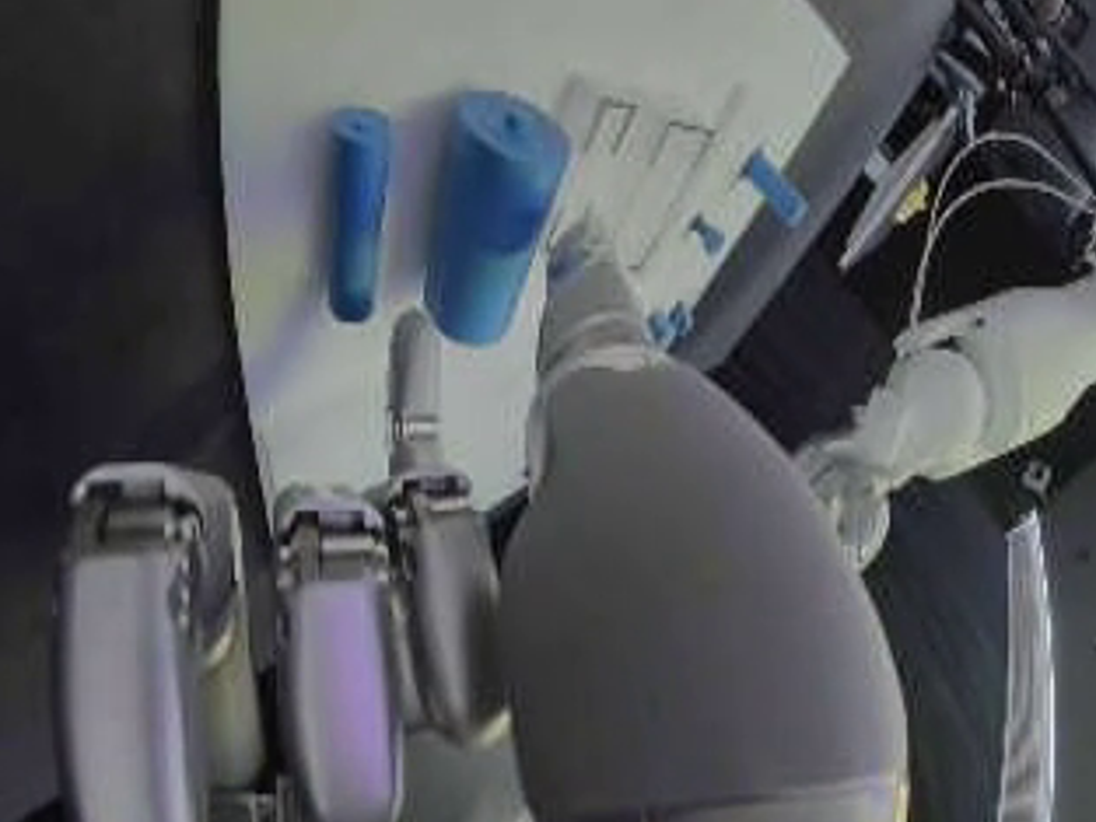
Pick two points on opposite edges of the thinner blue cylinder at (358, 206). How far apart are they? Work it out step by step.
Physical size ≈ 4.9 cm
Opposite edges: (358, 110), (358, 323)
Size in the image = 323 - 110 = 213 px
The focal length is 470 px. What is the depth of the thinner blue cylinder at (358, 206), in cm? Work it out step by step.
Depth = focal length · physical size / size in the image = 470 · 4.9 / 213 = 10.8 cm
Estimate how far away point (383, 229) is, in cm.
13.6
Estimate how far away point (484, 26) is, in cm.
10.9
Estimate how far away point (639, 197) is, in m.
0.186
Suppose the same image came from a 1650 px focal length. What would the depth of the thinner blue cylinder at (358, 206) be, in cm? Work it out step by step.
Depth = focal length · physical size / size in the image = 1650 · 4.9 / 213 = 38.0 cm
